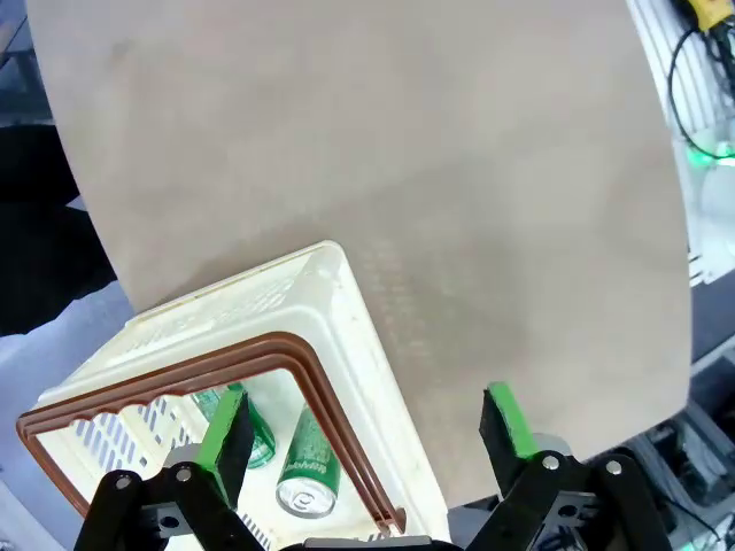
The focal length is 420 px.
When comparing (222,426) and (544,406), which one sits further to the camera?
(544,406)

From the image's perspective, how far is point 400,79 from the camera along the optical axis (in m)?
0.328

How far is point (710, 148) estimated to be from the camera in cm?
44.9

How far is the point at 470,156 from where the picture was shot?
34.9cm

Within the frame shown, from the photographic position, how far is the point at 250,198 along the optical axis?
364 millimetres

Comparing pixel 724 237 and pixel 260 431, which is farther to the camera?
pixel 724 237

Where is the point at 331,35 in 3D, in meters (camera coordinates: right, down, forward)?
(-0.031, -0.213, 0.316)

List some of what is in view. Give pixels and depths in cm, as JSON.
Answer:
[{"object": "green can", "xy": [307, 462], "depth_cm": 32.1}]

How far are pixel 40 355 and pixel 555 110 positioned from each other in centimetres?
205.0

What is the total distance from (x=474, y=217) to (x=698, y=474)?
1852 mm

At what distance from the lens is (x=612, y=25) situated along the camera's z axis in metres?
0.300

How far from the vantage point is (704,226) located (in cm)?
48.4

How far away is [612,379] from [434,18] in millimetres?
429

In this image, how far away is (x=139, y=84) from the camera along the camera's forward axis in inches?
12.87

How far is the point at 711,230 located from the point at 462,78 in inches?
19.15

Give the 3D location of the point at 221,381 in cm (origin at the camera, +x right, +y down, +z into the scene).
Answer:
(-7.1, 4.8, 19.2)

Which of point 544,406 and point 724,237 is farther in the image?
point 724,237

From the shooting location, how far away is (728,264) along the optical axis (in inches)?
19.52
